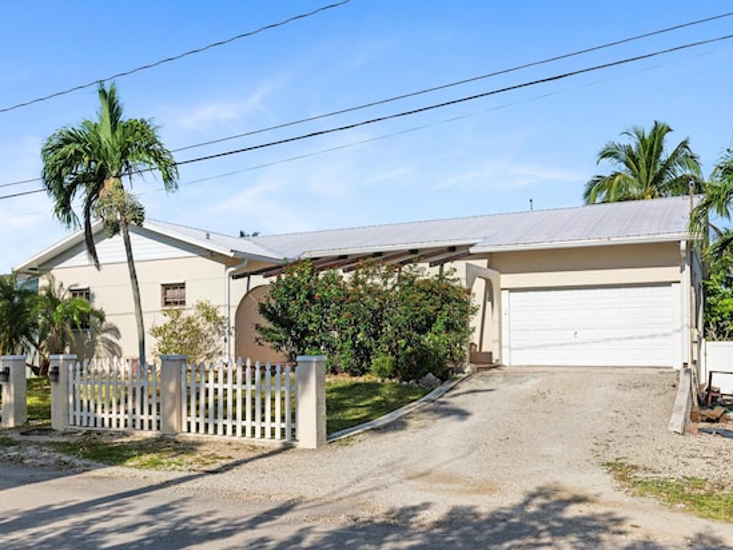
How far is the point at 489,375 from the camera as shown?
16085 mm

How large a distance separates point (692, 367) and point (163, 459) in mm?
10346

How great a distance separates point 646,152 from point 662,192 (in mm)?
1829

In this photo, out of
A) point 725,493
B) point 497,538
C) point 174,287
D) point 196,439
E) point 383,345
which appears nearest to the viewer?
point 497,538

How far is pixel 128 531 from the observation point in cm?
640

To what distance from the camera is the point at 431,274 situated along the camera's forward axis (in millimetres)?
17317

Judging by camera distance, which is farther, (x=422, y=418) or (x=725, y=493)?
(x=422, y=418)

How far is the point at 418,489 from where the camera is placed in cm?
816

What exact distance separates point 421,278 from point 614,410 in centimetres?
558

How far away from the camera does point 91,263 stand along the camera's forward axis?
73.9 ft

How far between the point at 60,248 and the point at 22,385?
10.4 m

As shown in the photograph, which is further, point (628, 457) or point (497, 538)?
point (628, 457)

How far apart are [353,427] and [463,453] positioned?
90.0 inches

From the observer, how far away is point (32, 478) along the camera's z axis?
9.06 metres

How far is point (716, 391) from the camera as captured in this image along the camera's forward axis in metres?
14.9

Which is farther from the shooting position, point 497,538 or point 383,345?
point 383,345

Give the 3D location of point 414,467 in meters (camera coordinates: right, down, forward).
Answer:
(0.60, 2.41, 9.24)

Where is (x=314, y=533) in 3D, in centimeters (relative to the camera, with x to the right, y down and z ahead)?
(-45, 223, 635)

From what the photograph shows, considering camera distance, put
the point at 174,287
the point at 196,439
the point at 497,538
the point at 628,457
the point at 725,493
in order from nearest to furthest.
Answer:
1. the point at 497,538
2. the point at 725,493
3. the point at 628,457
4. the point at 196,439
5. the point at 174,287

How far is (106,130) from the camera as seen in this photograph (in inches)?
594

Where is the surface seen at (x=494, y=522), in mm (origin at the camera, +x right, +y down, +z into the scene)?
(1163, 2250, 6723)

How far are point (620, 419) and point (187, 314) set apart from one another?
41.6 feet

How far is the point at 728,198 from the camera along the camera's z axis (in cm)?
875
